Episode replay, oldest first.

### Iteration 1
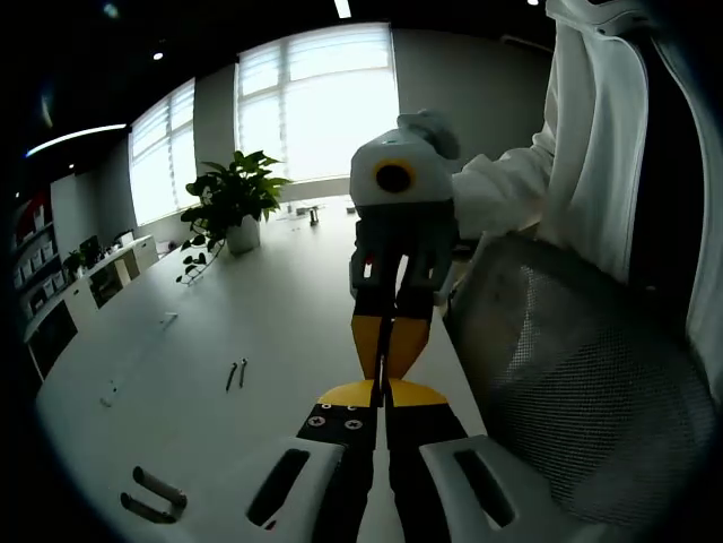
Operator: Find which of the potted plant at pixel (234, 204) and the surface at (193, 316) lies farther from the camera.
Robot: The potted plant at pixel (234, 204)
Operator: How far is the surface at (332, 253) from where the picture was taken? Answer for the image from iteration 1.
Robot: 26.1 inches
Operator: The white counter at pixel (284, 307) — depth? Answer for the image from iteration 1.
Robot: 17.0 inches

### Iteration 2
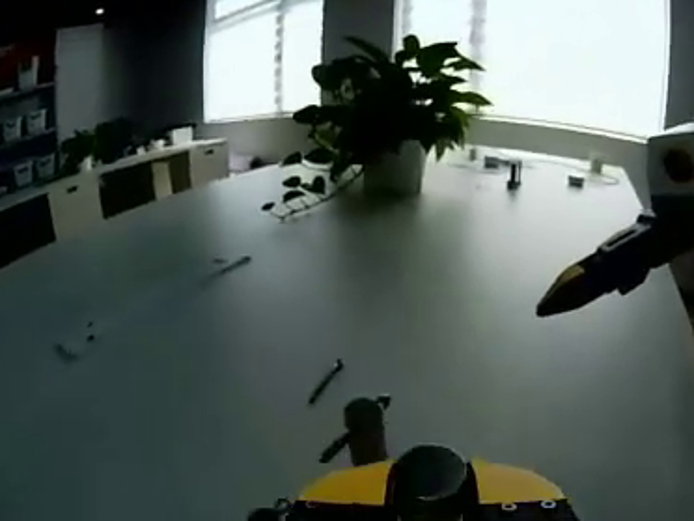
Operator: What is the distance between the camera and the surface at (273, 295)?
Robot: 17.6 inches
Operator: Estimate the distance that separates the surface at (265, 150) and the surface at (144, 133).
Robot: 94.7 inches
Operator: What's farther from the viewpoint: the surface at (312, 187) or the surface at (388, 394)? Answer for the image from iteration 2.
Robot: The surface at (312, 187)
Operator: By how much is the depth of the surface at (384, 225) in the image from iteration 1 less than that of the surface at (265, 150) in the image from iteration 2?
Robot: 133.5 inches
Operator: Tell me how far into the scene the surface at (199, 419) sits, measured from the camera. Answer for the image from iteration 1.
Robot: 7.8 inches
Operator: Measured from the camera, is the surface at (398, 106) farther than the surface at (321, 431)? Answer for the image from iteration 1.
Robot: Yes
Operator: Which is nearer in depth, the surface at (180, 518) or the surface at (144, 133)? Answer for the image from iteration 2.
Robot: The surface at (180, 518)
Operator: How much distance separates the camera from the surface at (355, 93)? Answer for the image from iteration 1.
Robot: 74.2 inches
